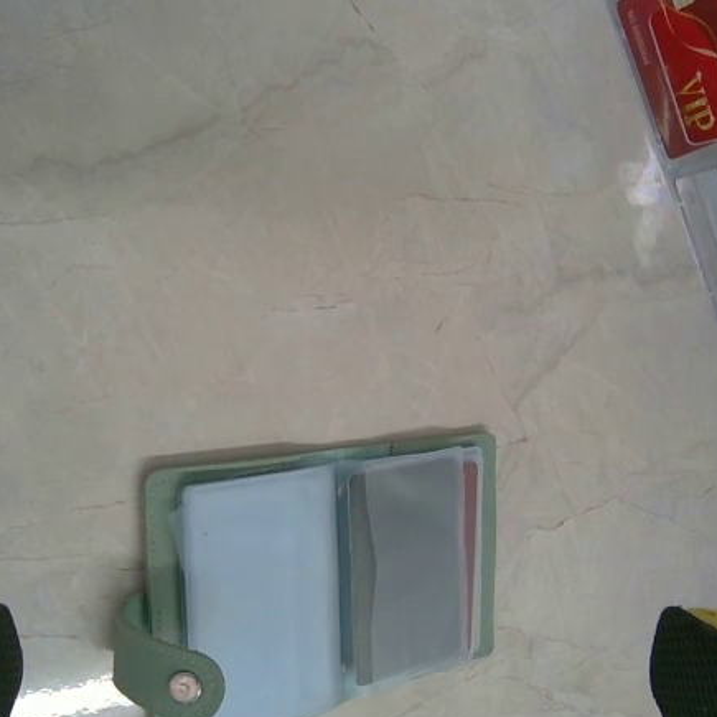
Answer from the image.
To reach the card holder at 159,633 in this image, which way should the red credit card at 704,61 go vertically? down
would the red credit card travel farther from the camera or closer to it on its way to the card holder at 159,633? closer
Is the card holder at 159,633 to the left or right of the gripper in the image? left
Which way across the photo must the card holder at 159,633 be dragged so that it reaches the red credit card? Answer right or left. right
